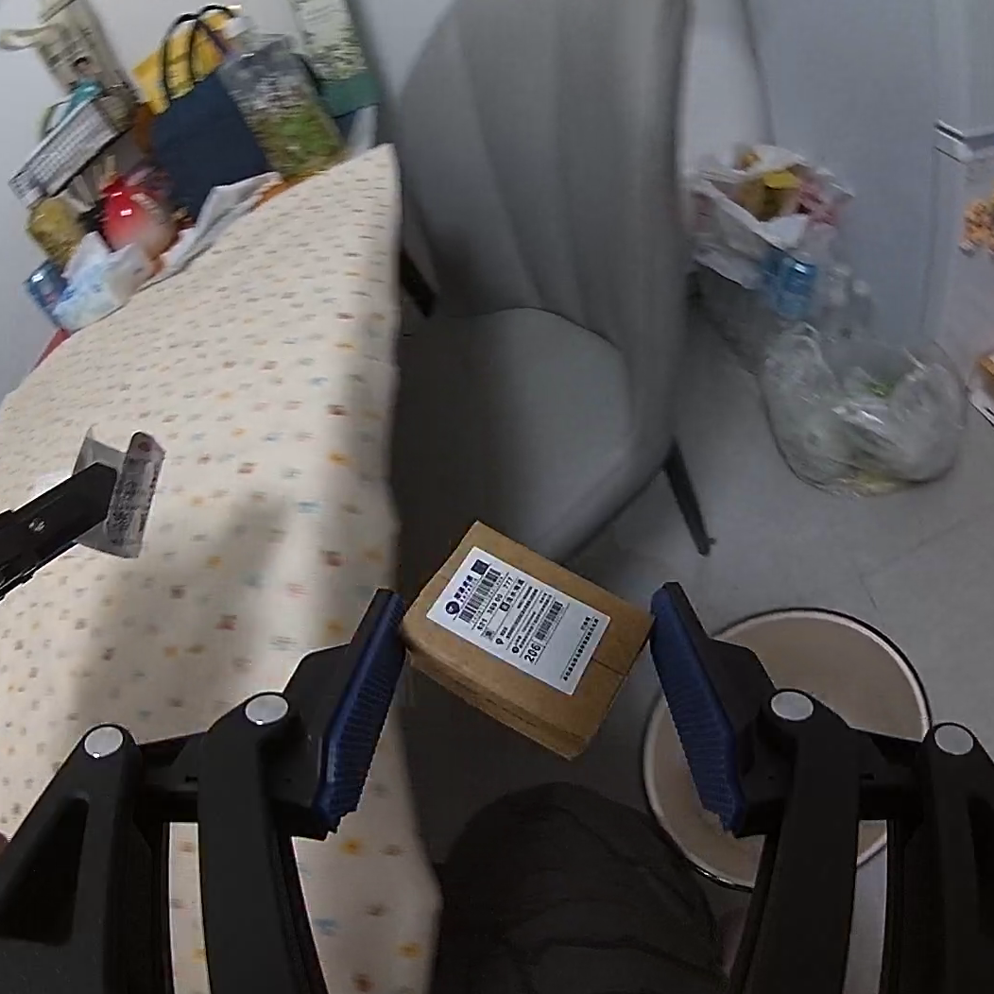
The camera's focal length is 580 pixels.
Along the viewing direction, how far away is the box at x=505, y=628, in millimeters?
~106 mm
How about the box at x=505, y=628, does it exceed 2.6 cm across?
yes
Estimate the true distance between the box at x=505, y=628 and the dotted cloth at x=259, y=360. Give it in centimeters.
~30.6 cm
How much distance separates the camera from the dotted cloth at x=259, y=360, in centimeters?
~34.6 cm
